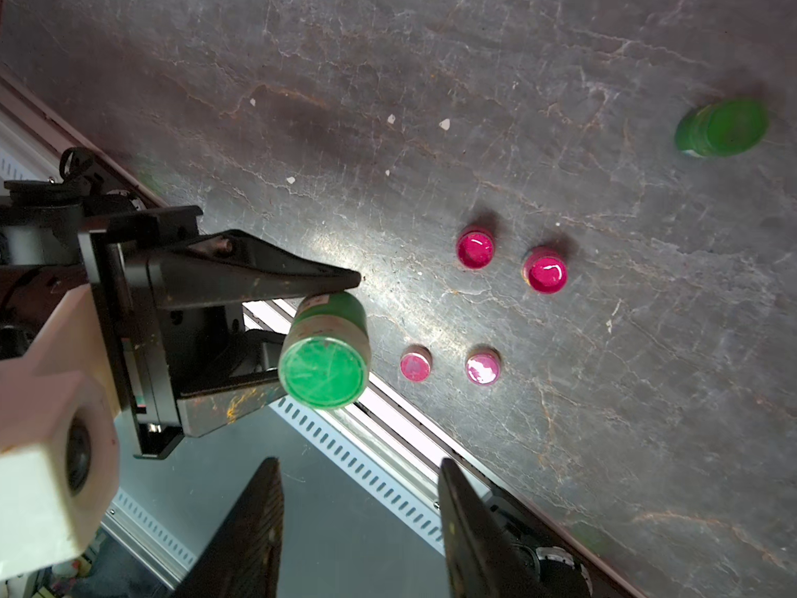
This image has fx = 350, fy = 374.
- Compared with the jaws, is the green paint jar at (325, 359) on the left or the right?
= left
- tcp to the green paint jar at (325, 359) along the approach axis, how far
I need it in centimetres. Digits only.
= 4
